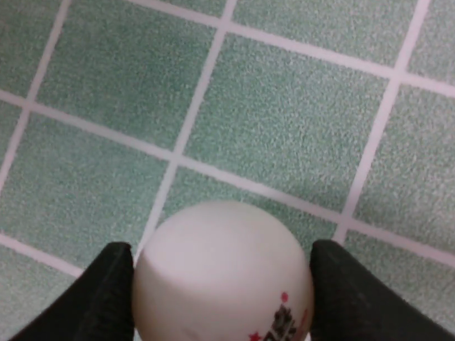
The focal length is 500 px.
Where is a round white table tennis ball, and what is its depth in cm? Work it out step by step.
Position in the image: (223, 276)
Edge pixels: (134, 271), (309, 271)
Apparent size = 309 - 134 = 175 px
Actual size ≈ 3.5 cm
Depth = focal length · actual size / apparent size = 500 · 3.5 / 175 = 10.0 cm
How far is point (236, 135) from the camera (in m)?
0.135
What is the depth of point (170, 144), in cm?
13.9
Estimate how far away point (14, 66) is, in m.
0.151
